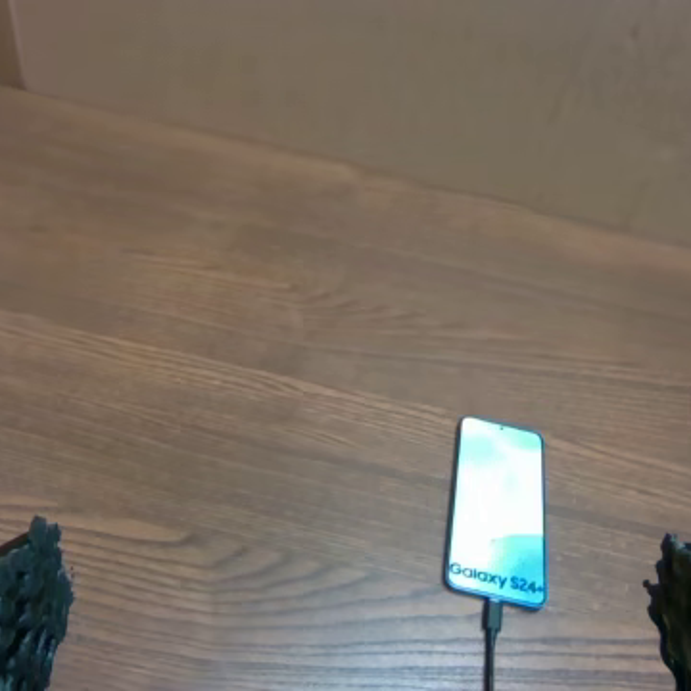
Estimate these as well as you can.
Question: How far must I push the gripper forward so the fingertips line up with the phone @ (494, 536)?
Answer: 29.3cm

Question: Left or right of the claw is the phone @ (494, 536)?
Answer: Right

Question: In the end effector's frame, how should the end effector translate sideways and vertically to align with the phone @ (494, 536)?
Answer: Right by 9.8cm, down by 26.7cm

